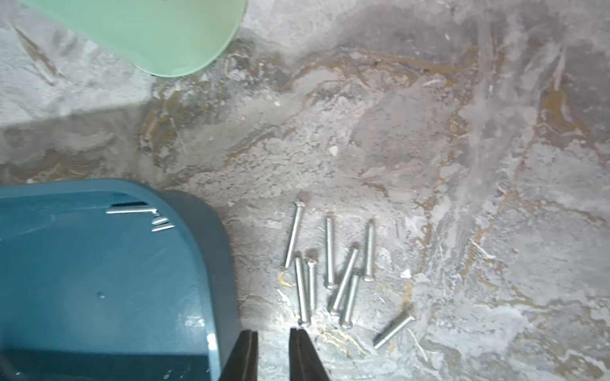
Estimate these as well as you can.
- Checking: how far is point x=389, y=278 from my camera right now?
- 6.9 inches
- What's the distance between point x=118, y=97 and point x=70, y=211?
- 3.5 inches
- Give me the range from the camera to point x=13, y=363.
- 7.6 inches
- Distance of point x=41, y=257 from the lens?
- 7.4 inches
- Need depth of point x=16, y=132 from the camera.
- 7.3 inches
- Depth reading at point x=70, y=211?
- 7.2 inches
- Could you work out the distance between point x=389, y=278 and point x=251, y=187?
- 4.2 inches
